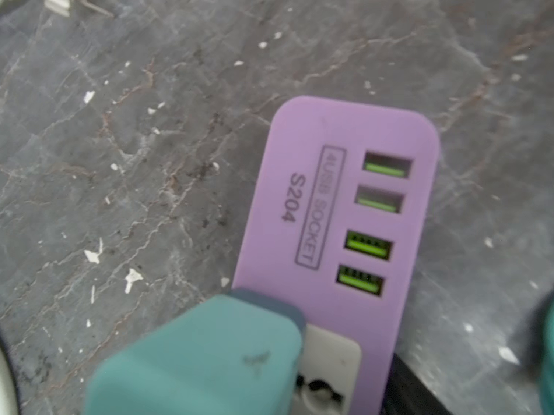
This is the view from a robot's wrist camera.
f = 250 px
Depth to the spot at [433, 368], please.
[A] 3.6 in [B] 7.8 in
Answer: A
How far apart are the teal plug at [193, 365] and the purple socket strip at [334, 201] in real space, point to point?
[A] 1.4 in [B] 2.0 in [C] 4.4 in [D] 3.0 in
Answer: B
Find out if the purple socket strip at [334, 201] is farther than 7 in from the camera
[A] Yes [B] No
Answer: B
